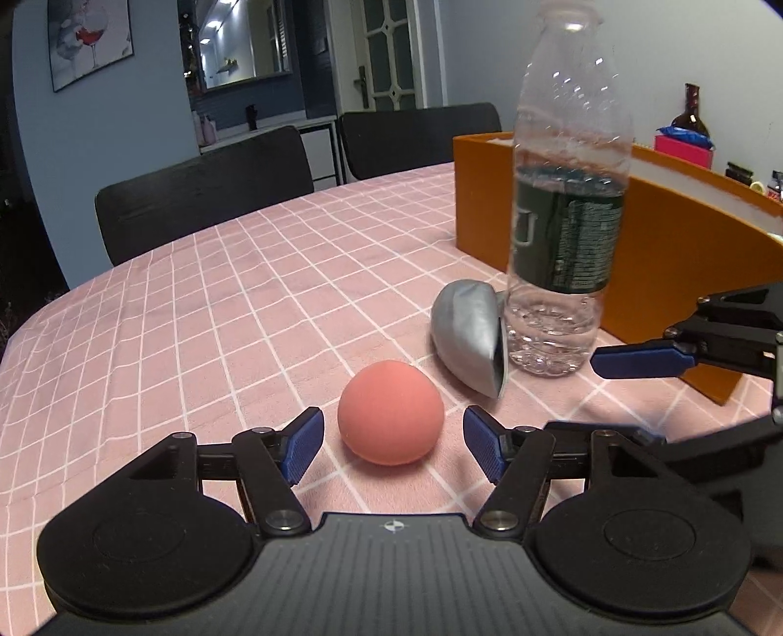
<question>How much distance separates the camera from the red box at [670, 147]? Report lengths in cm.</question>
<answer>~46.4 centimeters.</answer>
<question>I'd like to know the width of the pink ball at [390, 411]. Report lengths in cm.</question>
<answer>~4.6 centimeters.</answer>
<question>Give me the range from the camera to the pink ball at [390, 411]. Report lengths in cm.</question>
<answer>~14.7 centimeters.</answer>
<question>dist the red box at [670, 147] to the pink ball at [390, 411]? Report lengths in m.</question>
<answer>~0.696 meters.</answer>
